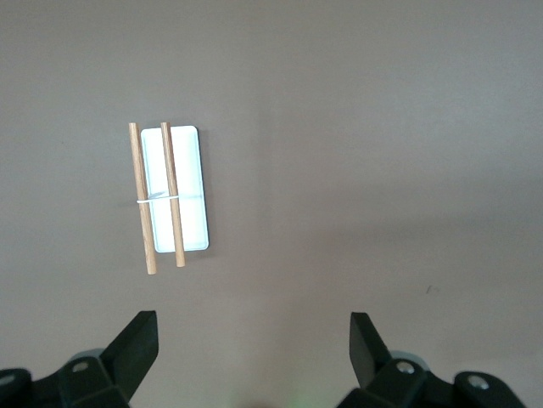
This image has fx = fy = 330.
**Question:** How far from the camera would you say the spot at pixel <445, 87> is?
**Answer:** 64 cm.

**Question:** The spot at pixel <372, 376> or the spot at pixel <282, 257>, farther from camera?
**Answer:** The spot at pixel <282, 257> is further away.

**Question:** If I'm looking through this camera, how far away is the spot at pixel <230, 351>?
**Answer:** 70 cm from the camera.

